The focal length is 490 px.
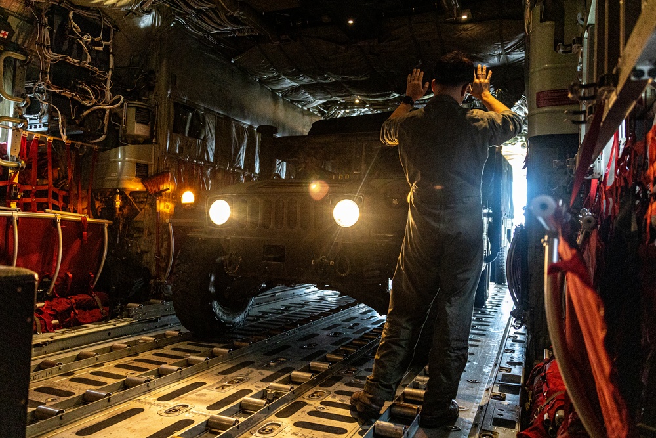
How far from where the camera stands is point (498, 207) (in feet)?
17.2

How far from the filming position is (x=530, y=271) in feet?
10.1

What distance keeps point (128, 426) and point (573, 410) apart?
2007mm

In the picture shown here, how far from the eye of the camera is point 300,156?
15.9 feet

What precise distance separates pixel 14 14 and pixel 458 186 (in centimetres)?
527

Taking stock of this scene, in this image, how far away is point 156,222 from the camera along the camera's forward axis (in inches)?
245

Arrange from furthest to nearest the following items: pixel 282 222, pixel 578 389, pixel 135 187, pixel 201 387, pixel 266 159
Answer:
pixel 135 187 → pixel 266 159 → pixel 282 222 → pixel 201 387 → pixel 578 389

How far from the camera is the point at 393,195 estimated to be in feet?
11.2

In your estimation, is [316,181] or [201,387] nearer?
[201,387]

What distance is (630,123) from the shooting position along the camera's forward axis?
1.65 meters

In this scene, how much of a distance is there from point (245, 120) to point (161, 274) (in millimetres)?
2779

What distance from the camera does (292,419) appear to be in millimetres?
2561

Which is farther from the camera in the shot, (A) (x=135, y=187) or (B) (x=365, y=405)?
(A) (x=135, y=187)

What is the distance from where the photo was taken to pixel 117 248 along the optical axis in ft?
20.7

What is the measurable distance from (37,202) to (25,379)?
18.8 ft

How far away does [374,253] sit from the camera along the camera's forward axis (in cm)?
344

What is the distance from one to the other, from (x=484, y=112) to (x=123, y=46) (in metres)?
5.11

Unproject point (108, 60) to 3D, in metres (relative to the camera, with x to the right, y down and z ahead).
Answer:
(-2.72, -1.97, 6.03)

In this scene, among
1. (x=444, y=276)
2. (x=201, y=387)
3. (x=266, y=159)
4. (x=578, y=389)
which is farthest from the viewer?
(x=266, y=159)

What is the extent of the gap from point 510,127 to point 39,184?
6160 mm

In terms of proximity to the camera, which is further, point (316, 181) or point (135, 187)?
point (135, 187)

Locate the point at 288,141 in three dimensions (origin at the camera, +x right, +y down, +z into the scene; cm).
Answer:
(-40, -79, 494)

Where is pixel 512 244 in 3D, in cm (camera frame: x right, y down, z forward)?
(130, 18, 343)
